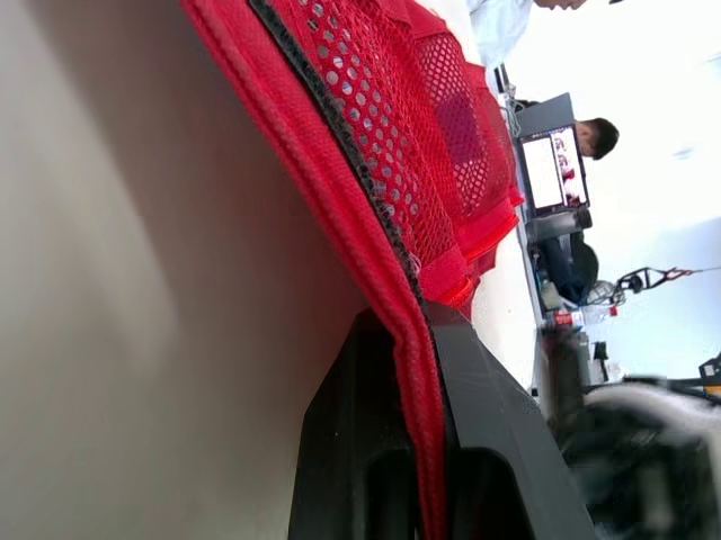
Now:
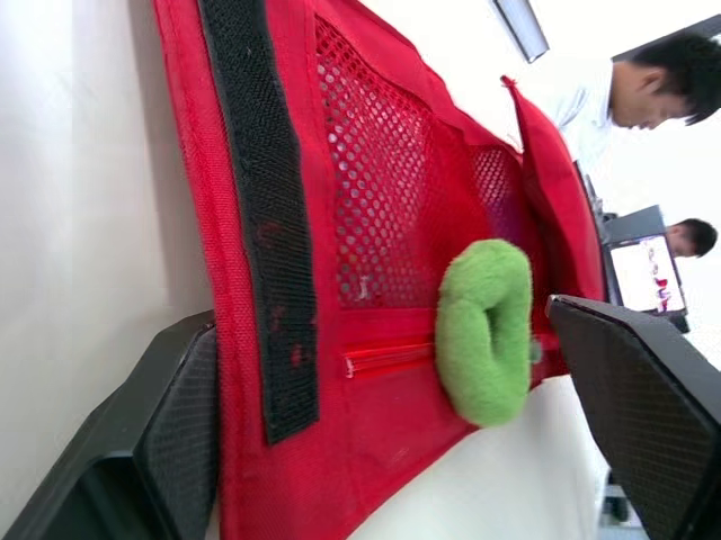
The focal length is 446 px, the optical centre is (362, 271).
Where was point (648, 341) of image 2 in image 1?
on the gripper
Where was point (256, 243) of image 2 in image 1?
moved
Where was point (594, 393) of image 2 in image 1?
on the gripper
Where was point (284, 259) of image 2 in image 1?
moved
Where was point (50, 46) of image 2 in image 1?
out of view
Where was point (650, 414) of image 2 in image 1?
on the gripper
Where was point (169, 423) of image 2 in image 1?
on the gripper
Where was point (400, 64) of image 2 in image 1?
out of view
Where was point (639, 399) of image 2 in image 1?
on the gripper
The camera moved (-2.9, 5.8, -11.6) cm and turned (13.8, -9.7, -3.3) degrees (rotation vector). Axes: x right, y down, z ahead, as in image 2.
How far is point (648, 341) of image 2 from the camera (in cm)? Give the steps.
Same point in image 1: it moves with the camera, so can't triangulate
Depth by eye ≈ 7.0 cm
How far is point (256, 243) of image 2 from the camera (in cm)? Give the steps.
Same point in image 1: it moved, so can't triangulate
Depth by eye ≈ 8.9 cm
